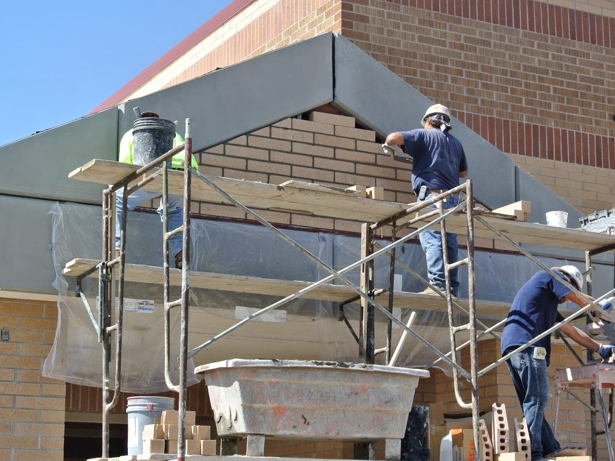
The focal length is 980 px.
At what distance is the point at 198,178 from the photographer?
6.77 m

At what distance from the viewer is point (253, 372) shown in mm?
5682

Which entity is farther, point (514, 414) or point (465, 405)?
point (514, 414)

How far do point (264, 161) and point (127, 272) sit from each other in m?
1.85

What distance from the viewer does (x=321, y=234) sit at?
7.92 m

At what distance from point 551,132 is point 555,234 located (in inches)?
146

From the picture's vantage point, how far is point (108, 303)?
6839 mm

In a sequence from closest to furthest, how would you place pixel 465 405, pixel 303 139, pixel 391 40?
pixel 465 405 < pixel 303 139 < pixel 391 40

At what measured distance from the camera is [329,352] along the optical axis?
813 cm

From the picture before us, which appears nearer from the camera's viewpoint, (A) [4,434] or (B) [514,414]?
(A) [4,434]

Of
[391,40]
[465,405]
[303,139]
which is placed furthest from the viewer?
[391,40]

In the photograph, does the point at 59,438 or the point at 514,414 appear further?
the point at 514,414

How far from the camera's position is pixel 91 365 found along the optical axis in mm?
7143

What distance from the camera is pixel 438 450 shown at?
25.7 feet

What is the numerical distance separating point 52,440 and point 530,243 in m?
4.25

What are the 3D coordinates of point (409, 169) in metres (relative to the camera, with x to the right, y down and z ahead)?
(0.91, -0.55, 8.77)

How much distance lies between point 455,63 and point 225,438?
6.45 m

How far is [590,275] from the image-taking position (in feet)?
28.5

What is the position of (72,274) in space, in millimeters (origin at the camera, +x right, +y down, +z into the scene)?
(-1665, 312, 6941)

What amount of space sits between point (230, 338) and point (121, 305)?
2551 millimetres

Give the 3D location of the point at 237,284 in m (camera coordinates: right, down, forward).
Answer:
(-0.52, 0.39, 7.21)

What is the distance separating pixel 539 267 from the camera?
8.44 meters

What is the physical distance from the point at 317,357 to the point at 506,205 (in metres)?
2.56
